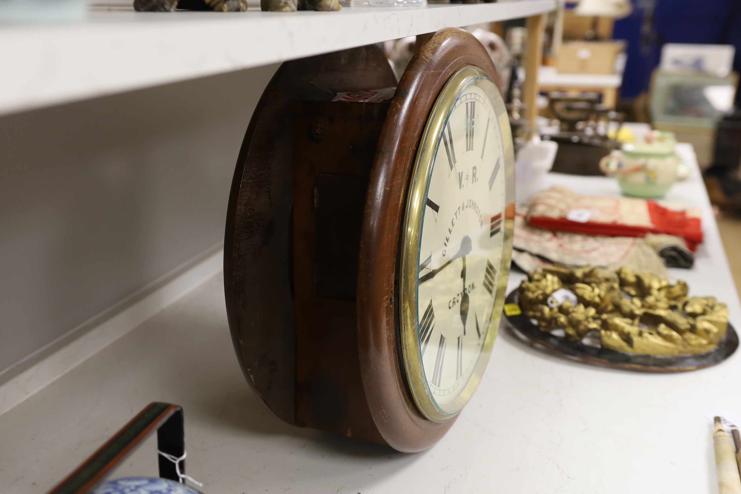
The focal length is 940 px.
From where the camera sits, does the mahogany clock case seen at [307, 244] lie nearer than the cardboard box seen at [588, 57]?
Yep.
Which is nearest the camera out of the folded cloth seen at [614, 215] and the white string tag seen at [178, 467]?
white string tag
camera to the clock glass distance pls
Answer in centimeters. Digits only.
85.2
Need depth of point [612, 229] from the camera. Answer in centimeters. Digits only.
141.9
What depth would a depth sensor at the camera report for point [622, 359]? Answer in centimeters. Digits only.
103.6
